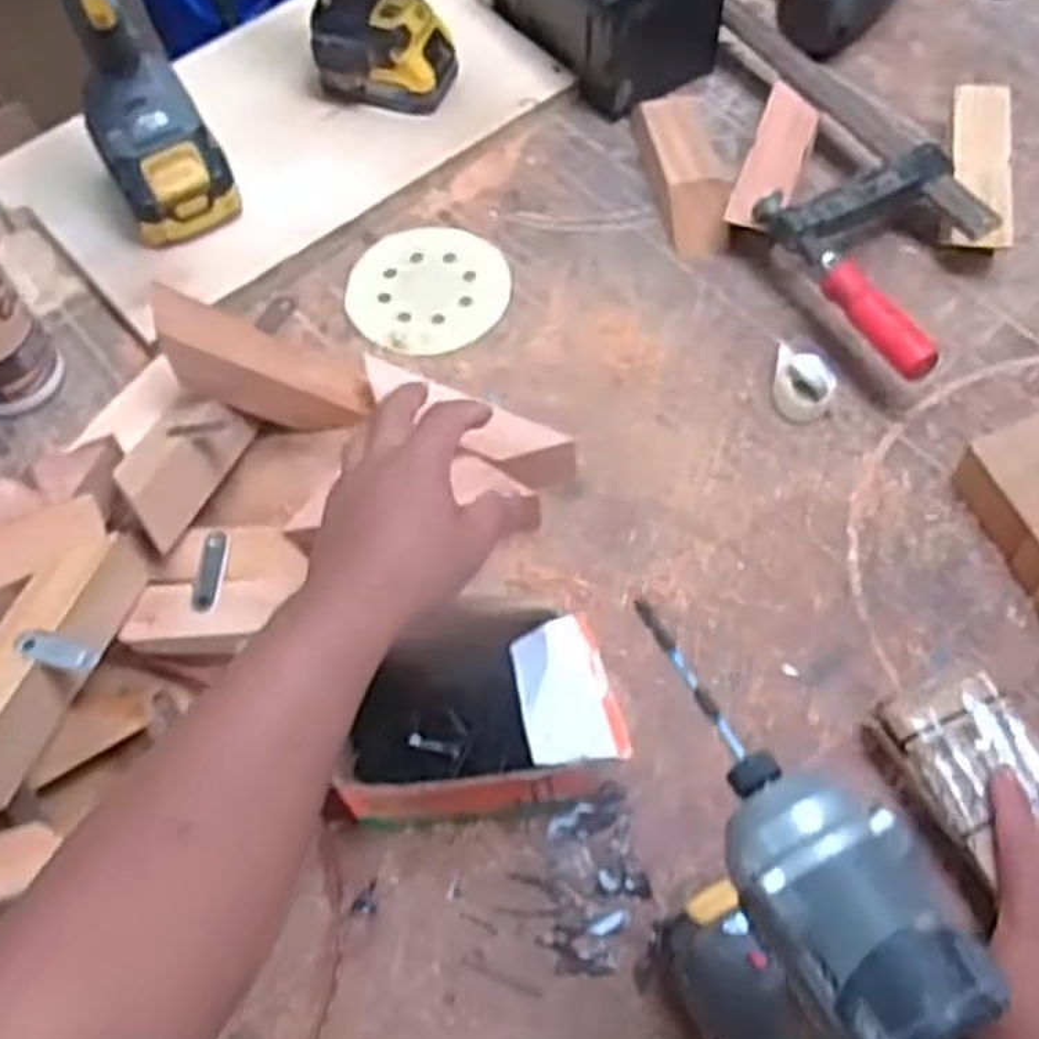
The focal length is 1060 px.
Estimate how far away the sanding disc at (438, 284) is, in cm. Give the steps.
Endpoints: (344, 291), (512, 291)
True size ~ 12.6 cm
Size in pixels = 512 - 344 = 168 px
Distance = focal length * true size / size in pixels = 1060 * 12.6 / 168 = 79.5 cm
